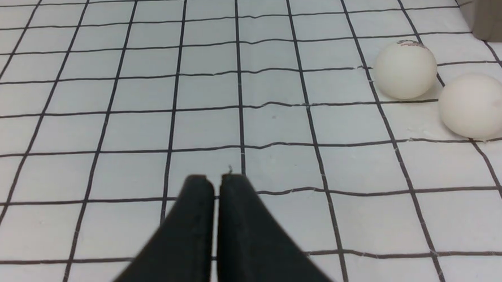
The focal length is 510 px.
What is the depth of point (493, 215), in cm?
27.5
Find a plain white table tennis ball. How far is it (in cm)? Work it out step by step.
Pixel: (475, 103)
Opposite edges: (468, 137), (481, 73)
Size in the image = sqrt((481 - 468)^2 + (137 - 73)^2) = 65 px
Physical size ≈ 4.0 cm
Depth = focal length * physical size / size in the image = 510 * 4.0 / 65 = 31.4 cm
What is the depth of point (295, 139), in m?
0.328
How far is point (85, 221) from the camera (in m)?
0.293
